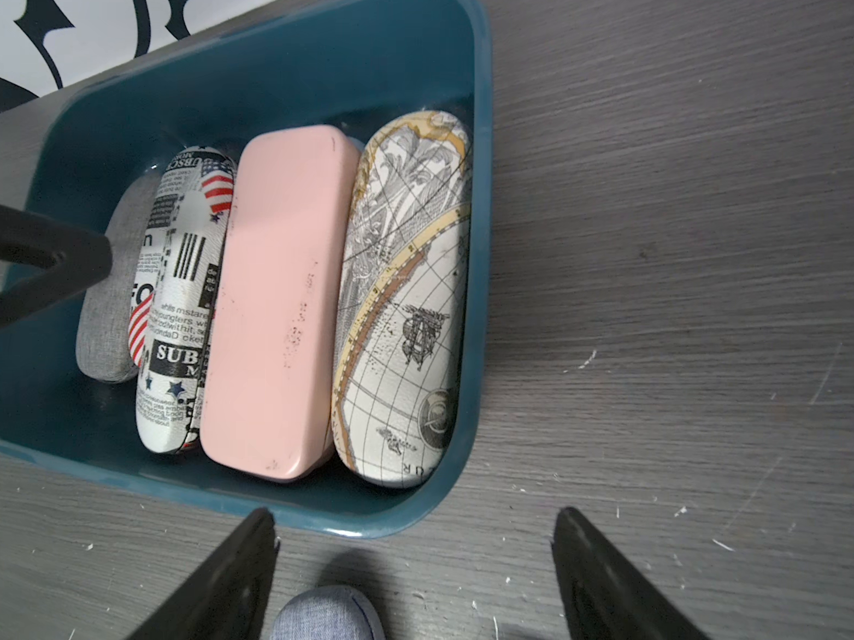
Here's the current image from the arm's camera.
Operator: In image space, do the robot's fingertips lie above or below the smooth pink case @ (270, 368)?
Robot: below
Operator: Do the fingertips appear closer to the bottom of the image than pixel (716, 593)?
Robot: no
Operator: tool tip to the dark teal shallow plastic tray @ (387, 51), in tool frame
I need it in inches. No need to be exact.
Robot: left 1 in, up 5 in, forward 8 in
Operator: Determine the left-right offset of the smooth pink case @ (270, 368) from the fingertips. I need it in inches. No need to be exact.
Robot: left 3 in
